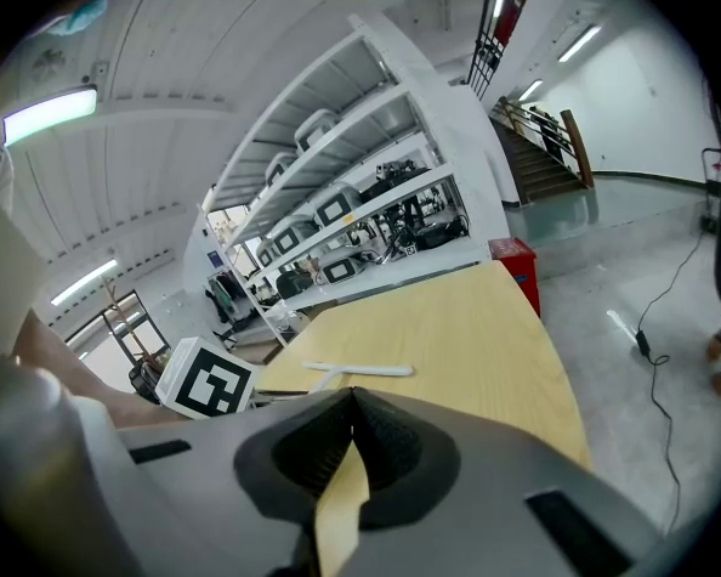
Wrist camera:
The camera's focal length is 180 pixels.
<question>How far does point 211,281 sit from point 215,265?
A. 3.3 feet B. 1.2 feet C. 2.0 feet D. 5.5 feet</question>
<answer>C</answer>
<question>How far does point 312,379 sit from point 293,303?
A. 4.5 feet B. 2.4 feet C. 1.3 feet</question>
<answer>A</answer>
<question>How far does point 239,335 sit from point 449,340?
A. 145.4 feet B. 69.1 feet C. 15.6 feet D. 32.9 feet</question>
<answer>C</answer>
